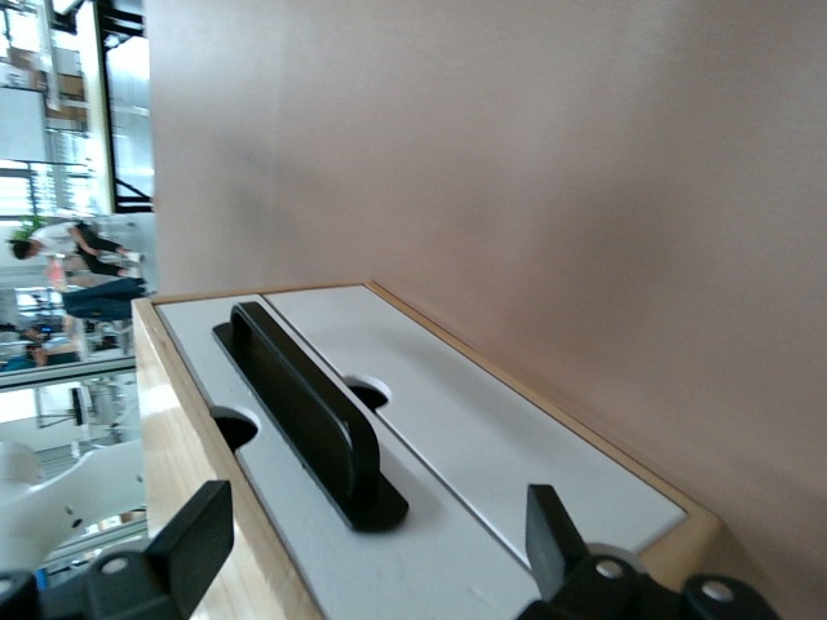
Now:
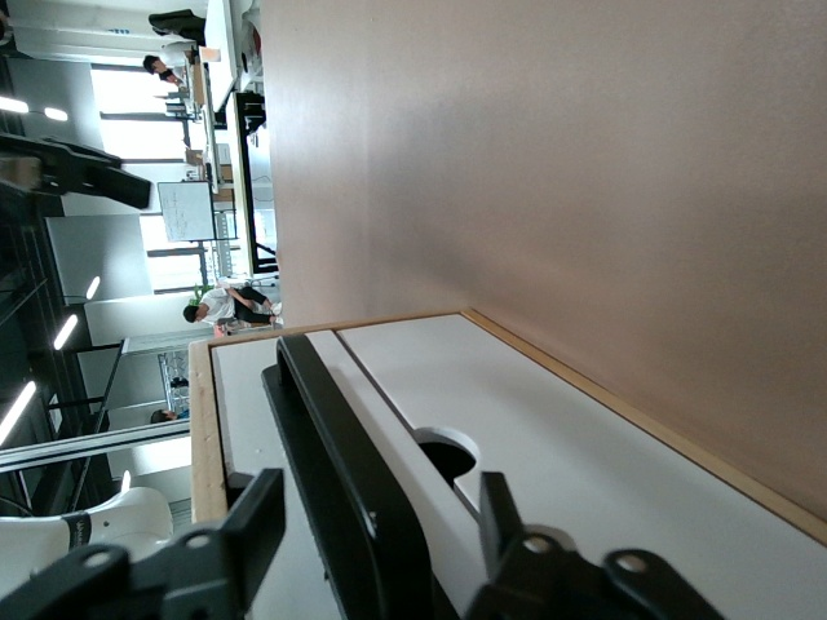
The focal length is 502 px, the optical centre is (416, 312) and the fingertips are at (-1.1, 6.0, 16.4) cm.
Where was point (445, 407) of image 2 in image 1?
[363, 361]
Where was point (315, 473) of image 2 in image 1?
[282, 404]
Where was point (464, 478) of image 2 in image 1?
[382, 410]
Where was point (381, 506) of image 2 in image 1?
[350, 419]
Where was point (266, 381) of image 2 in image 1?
[218, 337]
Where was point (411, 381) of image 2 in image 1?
[334, 341]
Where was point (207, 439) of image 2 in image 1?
[184, 382]
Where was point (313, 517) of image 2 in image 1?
[285, 432]
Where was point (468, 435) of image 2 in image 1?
[383, 382]
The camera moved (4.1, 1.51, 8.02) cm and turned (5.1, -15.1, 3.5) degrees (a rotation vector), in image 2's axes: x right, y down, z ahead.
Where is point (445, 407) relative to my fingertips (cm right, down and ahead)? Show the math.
Same point in image 1: (363, 361)
Lens distortion: small
Corrected for the turn = (363, 361) rotated by (-5.1, 15.1, -3.5) degrees = (501, 407)
Shift in x = 501 - 445 = 56 px
Pixels from centre = 501 - 416 = 85 px
Depth = (focal length · move right - pixels from centre · move ahead) / shift = (502 · 4.1 - 85 · 8.02) / 56 = (2058.2 - 681.7) / 56 = 1376.5 / 56 = 24.6 cm
Right of the camera = (x - centre x) · depth / focal length = (445 - 416) · 24.6 / 502 = 1.4 cm
Down from the camera = (y - centre y) · depth / focal length = (407 - 312) · 24.6 / 502 = 4.7 cm
From the fingertips = (right, down, depth) - fingertips = (1.4, 4.7, 24.6) - (-1.1, 6.0, 16.4) = (2.5, -1.3, 8.2) cm
Between the fingers? no
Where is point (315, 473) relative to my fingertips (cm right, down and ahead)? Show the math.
Same point in image 1: (282, 404)
Lens distortion: small
Corrected for the turn = (282, 404) rotated by (-5.1, 15.1, -3.5) degrees = (423, 451)
Shift in x = 423 - 315 = 108 px
Pixels from centre = 423 - 416 = 7 px
Depth = (focal length · move right - pixels from centre · move ahead) / shift = (502 · 4.1 - 7 · 8.02) / 108 = (2058.2 - 56.14) / 108 = 2002.06 / 108 = 18.5 cm
Right of the camera = (x - centre x) · depth / focal length = (315 - 416) · 18.5 / 502 = -3.7 cm
Down from the camera = (y - centre y) · depth / focal length = (473 - 312) · 18.5 / 502 = 5.9 cm
From the fingertips = (right, down, depth) - fingertips = (-3.7, 5.9, 18.5) - (-1.1, 6.0, 16.4) = (-2.6, -0.1, 2.1) cm
Between the fingers? no
